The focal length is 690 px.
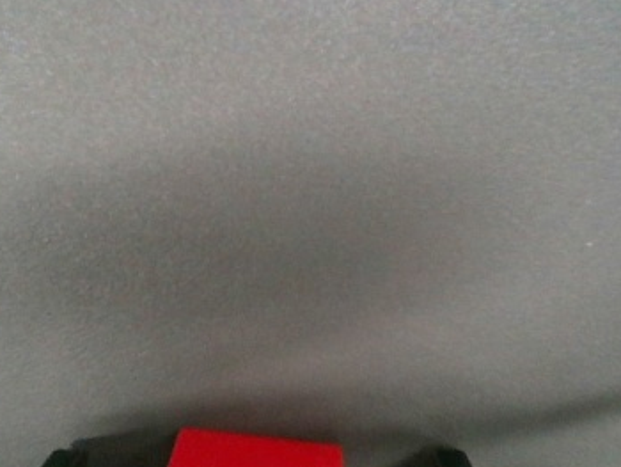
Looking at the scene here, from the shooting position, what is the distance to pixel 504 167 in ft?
0.42

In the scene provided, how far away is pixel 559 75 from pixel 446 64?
2.1 centimetres

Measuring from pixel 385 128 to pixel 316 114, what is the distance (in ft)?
0.04

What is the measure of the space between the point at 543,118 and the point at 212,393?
0.276ft

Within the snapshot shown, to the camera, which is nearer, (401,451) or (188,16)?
(188,16)

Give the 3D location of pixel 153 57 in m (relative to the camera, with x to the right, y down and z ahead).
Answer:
(-0.028, -0.032, 0.123)

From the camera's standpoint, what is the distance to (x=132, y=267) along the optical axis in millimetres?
133

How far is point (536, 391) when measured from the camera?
0.14m

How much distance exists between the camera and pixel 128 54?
12.3cm

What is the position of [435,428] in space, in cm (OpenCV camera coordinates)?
(2.6, 4.1, 14.3)

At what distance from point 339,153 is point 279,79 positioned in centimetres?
1.7

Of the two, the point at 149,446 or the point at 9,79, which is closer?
the point at 9,79

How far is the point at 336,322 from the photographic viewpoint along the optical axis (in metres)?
0.14

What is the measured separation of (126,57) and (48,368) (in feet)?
0.21

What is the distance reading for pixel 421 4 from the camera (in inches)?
4.78

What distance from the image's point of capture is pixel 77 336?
137 mm

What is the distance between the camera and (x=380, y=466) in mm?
145

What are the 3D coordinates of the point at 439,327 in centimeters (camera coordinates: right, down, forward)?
(2.6, 1.9, 13.7)

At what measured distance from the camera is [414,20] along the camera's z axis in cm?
12.2

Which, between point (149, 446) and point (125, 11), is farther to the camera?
point (149, 446)

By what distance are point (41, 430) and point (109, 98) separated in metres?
0.07
